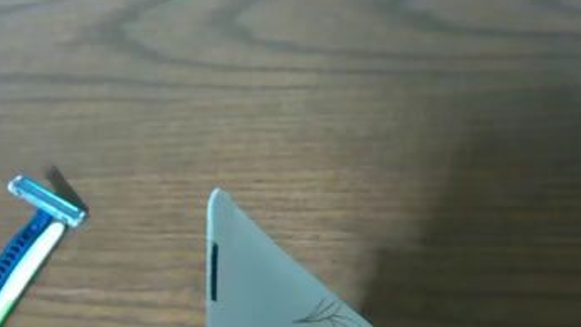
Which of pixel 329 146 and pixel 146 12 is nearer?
pixel 329 146

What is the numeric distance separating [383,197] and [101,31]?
240 millimetres

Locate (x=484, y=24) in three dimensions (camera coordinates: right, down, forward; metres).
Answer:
(0.116, -0.083, 0.318)

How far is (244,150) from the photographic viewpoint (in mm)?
333

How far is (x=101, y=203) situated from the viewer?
1.143ft

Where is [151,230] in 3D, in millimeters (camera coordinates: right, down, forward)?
(-79, 40, 330)

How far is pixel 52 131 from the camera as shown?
38.3 centimetres

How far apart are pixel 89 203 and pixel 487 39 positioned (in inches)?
10.22

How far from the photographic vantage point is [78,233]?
34.5 centimetres

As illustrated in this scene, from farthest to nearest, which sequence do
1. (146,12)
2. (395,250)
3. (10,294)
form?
(146,12) → (10,294) → (395,250)

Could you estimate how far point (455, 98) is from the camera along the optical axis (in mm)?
304

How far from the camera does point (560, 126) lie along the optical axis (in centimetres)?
27.9

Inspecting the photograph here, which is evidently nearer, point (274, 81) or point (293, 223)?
point (293, 223)

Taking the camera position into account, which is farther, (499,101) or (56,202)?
(56,202)

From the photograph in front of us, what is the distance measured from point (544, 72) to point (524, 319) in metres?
0.14

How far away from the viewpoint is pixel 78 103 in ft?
1.27

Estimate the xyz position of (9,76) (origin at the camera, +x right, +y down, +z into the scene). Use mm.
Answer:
(-194, -60, 416)

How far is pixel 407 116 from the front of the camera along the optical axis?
309 millimetres

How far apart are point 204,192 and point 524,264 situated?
0.605ft

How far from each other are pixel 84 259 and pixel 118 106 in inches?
3.99

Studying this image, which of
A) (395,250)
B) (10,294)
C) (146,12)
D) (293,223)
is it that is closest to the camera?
(395,250)

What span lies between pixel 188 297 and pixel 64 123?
0.16m

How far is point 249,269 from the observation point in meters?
0.08
